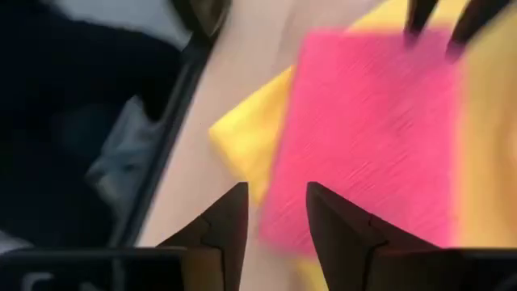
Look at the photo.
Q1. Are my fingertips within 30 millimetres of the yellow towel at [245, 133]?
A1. No

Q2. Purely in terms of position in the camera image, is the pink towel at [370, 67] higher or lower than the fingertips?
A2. Higher

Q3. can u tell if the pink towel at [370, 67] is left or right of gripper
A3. right

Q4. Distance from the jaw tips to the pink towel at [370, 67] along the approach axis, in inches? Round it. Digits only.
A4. 3

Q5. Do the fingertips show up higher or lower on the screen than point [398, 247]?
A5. Higher

